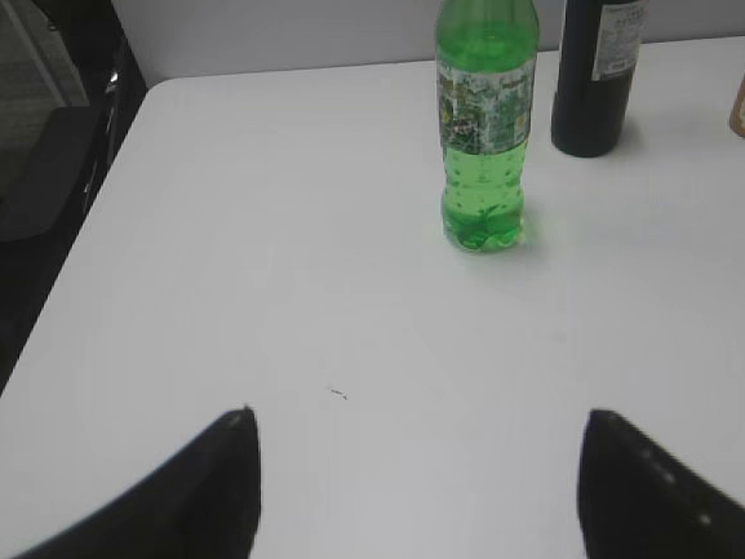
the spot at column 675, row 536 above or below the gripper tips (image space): below
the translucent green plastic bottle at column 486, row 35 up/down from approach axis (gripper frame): 0.08m up
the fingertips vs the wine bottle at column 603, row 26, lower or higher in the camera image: lower
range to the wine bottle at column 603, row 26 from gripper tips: 0.43m
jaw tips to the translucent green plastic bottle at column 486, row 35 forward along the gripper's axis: 0.28m
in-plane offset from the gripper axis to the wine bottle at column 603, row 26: 0.14m right, 0.09m up
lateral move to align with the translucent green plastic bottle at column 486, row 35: 0.04m right
